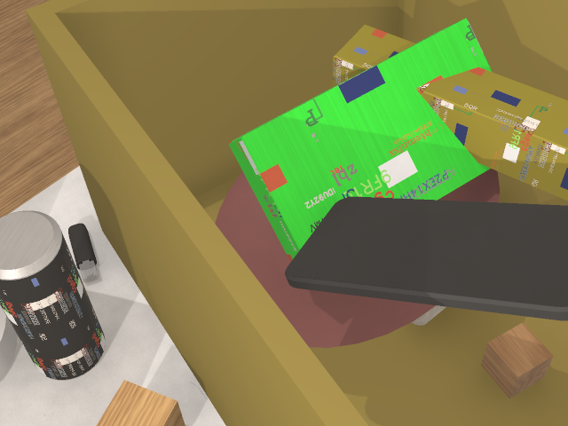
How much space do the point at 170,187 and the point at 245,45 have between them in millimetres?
231

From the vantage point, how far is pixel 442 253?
407 mm

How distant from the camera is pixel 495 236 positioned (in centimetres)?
40.5

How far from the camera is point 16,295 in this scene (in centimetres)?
49.0

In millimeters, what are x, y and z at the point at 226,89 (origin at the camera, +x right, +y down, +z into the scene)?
(-44, -95, 617)

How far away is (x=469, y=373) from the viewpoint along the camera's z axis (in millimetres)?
565

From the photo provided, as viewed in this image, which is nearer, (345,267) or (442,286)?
(442,286)

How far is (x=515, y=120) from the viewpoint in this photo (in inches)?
18.85

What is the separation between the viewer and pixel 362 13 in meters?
0.646

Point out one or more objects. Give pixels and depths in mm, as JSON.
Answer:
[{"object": "can", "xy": [47, 296], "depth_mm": 499}, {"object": "box", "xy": [362, 140], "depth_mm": 489}]

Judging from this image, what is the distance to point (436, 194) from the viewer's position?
1.647ft

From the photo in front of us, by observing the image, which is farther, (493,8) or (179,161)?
(179,161)

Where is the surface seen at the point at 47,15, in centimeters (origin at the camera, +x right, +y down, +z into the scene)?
(-14.4, -12.0, 49.0)

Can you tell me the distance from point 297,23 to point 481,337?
27.1 centimetres

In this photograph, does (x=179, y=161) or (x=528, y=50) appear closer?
(x=528, y=50)

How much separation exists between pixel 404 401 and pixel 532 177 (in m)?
0.178

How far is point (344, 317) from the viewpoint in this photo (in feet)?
1.723

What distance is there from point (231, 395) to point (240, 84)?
0.253 meters
